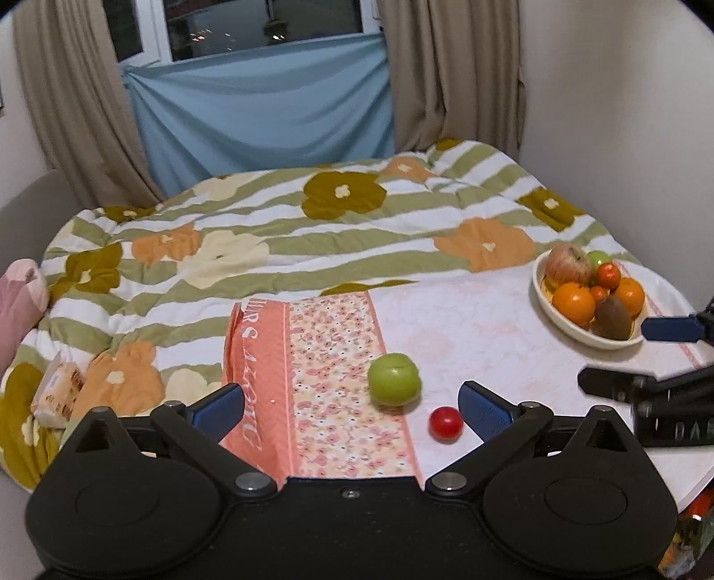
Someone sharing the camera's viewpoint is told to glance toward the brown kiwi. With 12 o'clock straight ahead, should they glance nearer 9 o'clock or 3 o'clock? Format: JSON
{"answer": "3 o'clock"}
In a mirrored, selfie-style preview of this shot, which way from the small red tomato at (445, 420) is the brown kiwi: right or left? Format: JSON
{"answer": "left"}
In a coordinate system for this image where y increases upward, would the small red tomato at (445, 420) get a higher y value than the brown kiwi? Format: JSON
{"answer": "no"}
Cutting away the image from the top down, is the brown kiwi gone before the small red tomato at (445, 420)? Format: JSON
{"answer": "yes"}
